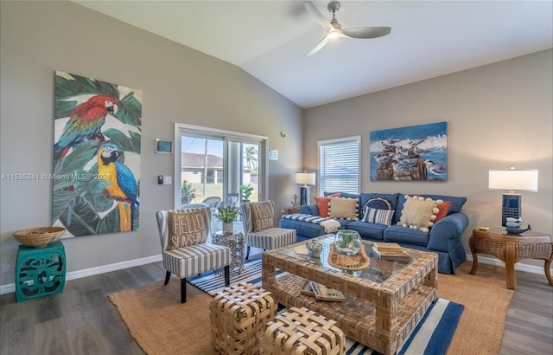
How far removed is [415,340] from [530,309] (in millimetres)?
1422

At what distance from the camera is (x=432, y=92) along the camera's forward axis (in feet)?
13.4

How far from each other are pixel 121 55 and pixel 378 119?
425 cm

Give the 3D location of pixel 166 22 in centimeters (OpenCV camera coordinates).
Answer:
(-146, -205, 331)

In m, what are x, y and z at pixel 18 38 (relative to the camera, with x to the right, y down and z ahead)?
(-2.76, -1.49, 2.68)

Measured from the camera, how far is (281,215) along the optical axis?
17.4 ft

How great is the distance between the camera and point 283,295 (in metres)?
2.26

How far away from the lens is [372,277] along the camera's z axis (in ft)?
6.15

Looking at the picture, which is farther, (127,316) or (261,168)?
(261,168)

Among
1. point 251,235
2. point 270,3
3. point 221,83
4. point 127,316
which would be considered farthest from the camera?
point 221,83

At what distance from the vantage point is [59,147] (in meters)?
2.90

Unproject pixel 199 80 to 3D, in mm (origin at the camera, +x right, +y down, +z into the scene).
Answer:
(-1256, -1579, 4062)

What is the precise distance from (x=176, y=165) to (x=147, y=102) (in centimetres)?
97

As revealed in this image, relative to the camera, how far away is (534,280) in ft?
9.77

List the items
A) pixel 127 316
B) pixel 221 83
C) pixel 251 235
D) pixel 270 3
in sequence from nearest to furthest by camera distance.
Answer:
pixel 127 316 → pixel 270 3 → pixel 251 235 → pixel 221 83

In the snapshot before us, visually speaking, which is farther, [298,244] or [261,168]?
[261,168]

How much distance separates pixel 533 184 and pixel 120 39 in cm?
535

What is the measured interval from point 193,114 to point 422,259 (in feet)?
11.9

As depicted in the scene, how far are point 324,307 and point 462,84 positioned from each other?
3.90 metres

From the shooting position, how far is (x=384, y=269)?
2.05 metres

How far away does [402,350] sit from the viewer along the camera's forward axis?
1.76m

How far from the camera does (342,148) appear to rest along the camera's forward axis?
5277mm
